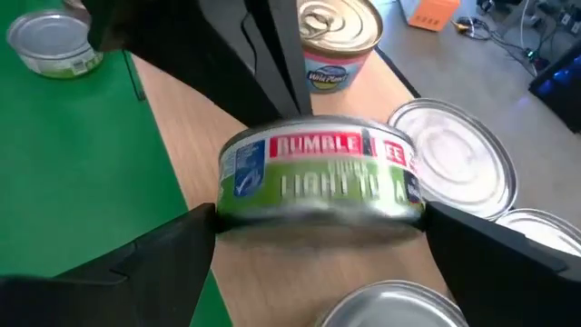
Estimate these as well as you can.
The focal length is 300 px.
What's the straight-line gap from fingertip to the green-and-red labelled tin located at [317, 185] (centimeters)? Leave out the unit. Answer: 2.8
